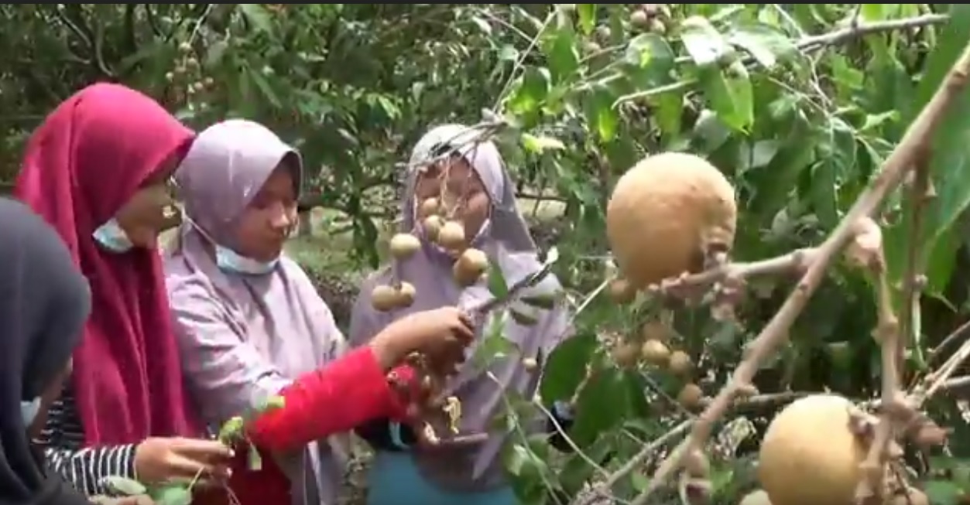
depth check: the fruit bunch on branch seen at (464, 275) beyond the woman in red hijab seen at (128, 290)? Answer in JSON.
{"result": false}
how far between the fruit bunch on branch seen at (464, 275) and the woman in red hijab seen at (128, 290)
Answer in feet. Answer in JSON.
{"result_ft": 2.7}
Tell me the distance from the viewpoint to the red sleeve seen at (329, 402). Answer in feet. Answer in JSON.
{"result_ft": 11.0}
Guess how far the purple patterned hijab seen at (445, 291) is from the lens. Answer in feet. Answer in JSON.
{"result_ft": 12.2}
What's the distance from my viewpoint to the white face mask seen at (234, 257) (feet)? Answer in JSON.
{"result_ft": 12.0}
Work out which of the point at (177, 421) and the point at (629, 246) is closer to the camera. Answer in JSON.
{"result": "point at (629, 246)"}
